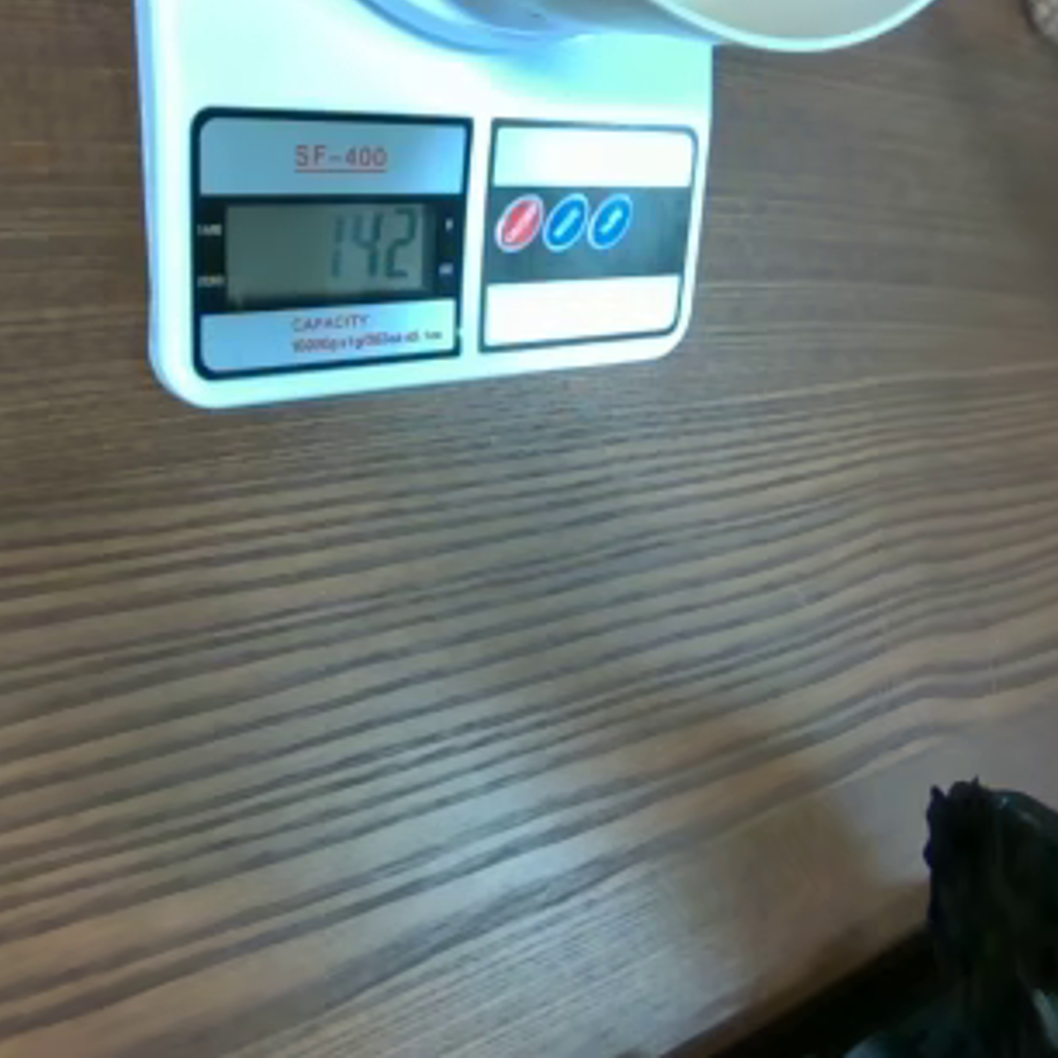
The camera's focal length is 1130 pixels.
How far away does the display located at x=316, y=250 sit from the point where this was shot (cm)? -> 24.2 centimetres from the camera.
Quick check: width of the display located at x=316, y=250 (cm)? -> The display located at x=316, y=250: about 2.0 centimetres.
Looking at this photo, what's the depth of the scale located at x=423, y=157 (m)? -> Roughly 0.251 metres from the viewpoint.
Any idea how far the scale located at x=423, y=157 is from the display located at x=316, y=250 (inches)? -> approx 1.3 inches
